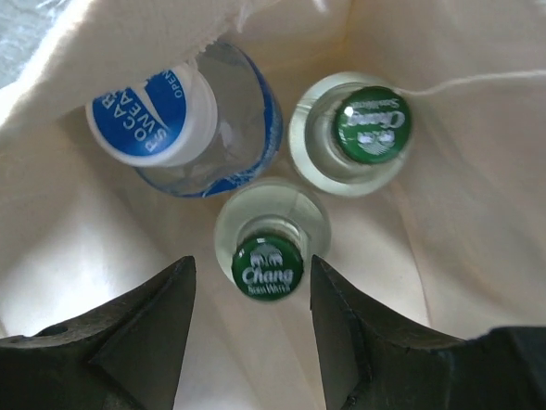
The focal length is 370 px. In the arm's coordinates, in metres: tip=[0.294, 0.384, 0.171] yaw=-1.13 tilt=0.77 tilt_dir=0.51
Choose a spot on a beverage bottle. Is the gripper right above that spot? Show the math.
Beverage bottle: pixel (197, 129)
Where the gripper would land: (251, 265)
Offset right in the image ≈ -0.009 m
Offset up in the image ≈ 0.049 m
Image right, in the arm's axes = (cos(yaw), sin(yaw)) = (cos(-1.13), sin(-1.13)) = (0.427, -0.904)
Image up, in the arm's axes = (-sin(yaw), cos(yaw)) = (0.904, 0.427)
Move = offset right × image right + offset up × image up = -0.009 × (0.427, -0.904) + 0.049 × (0.904, 0.427) = (0.040, 0.029) m
Target = tip + move = (0.294, 0.384) + (0.040, 0.029) = (0.334, 0.413) m
Length of the move = √(0.040² + 0.029²) = 0.049 m
Lined up (within 0.02 m)? 0.049 ≥ 0.02, so no
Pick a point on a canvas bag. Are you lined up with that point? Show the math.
Canvas bag: pixel (449, 245)
Where the gripper would land: (251, 265)
Offset right in the image ≈ 0.119 m
Offset up in the image ≈ -0.008 m, after correcting for the viewing angle (in raw pixels, the point is above the landing spot)
Image right, in the arm's axes = (cos(yaw), sin(yaw)) = (cos(-1.13), sin(-1.13)) = (0.427, -0.904)
Image up, in the arm's axes = (-sin(yaw), cos(yaw)) = (0.904, 0.427)
Move = offset right × image right + offset up × image up = 0.119 × (0.427, -0.904) + (-0.008) × (0.904, 0.427) = (0.044, -0.111) m
Target = tip + move = (0.294, 0.384) + (0.044, -0.111) = (0.338, 0.273) m
Length of the move = √(0.044² + (-0.111)²) = 0.119 m
Lined up (within 0.02 m)? 0.119 ≥ 0.02, so no
